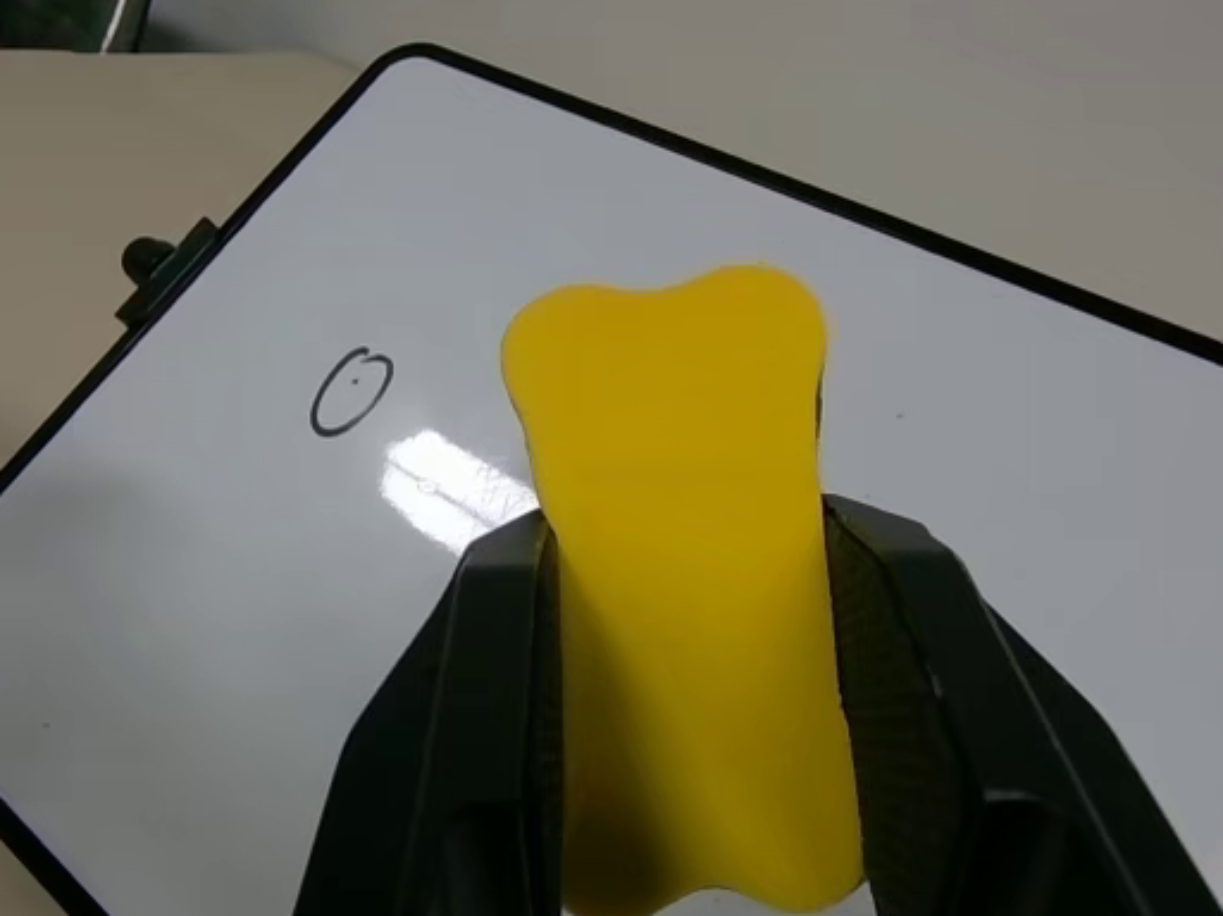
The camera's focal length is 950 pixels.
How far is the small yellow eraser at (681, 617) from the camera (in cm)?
9.8
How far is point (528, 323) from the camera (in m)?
0.107
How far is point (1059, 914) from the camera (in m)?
0.061
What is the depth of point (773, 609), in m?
0.091
